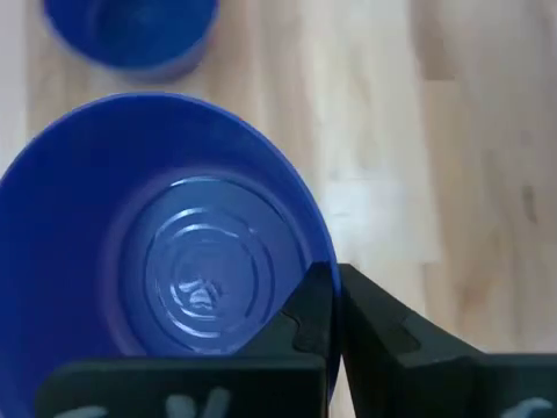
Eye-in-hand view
Does the surface at [120, 87] or the surface at [11, 312] sit farther from the camera?
Answer:
The surface at [120, 87] is the farther one.
Please tell me the depth of the surface at [273, 17] as seen from the camera. A rough figure will do.
Answer:
Around 31 cm.
Is the surface at [330, 224] less than 10 cm away from where the picture was taken? Answer yes or no.
Answer:
no
I'm wondering how far the surface at [120, 87] is from the surface at [330, 224]. A rough figure will do.
Answer:
Estimated: 19 cm.
does the surface at [391, 36] sit further than 16 cm away from the lens
Answer yes or no.
Answer:
yes
From this vantage point, how far off is the surface at [120, 88]? A rough figure will do.
Answer:
I'd say 30 cm.
Depth reading at the surface at [202, 56]? A rough figure will do.
Answer:
That's 29 cm.
